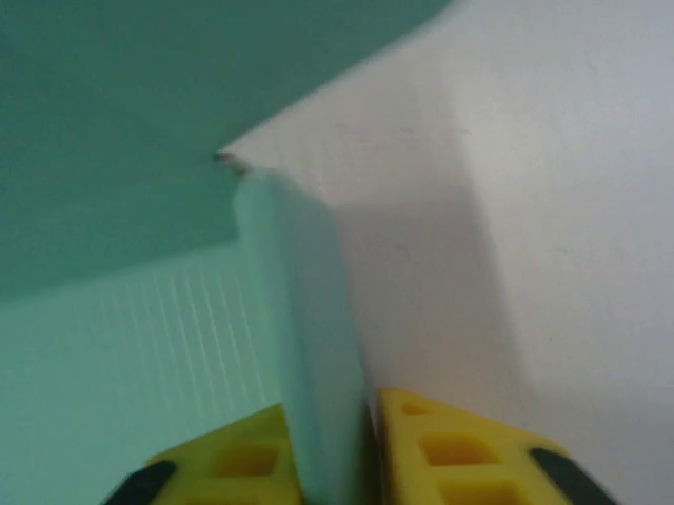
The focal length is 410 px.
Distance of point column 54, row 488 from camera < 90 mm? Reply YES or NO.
NO
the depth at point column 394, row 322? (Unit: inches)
3.7 in or so.
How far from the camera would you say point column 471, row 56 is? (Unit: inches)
About 3.5 in from the camera.
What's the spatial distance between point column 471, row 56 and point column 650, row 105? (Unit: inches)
About 1.5 in apart.
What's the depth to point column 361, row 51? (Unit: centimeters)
It's roughly 9.5 cm from the lens.
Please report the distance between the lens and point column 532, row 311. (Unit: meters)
Depth: 0.088 m.
